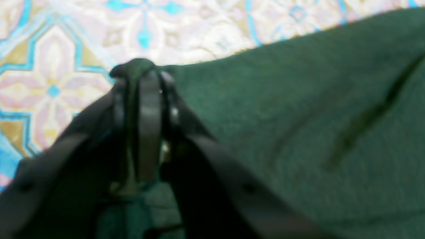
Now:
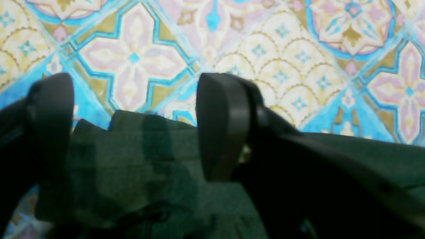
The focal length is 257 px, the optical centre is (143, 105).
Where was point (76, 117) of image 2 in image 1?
out of view
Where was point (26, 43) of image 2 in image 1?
out of view
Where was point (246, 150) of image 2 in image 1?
on the gripper
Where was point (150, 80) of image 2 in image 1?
[74, 116]
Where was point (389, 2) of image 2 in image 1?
[338, 0]
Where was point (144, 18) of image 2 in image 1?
[63, 42]
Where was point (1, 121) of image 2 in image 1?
on the gripper
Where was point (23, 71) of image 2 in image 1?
out of view
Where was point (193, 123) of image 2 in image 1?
hidden
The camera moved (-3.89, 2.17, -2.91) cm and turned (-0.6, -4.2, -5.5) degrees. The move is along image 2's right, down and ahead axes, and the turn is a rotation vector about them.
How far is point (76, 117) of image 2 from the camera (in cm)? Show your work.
Match in image 1: out of view, so can't triangulate
Depth by eye ≈ 19.9 cm
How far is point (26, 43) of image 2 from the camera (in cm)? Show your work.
Match in image 1: out of view, so can't triangulate
Depth by eye ≈ 20.1 cm
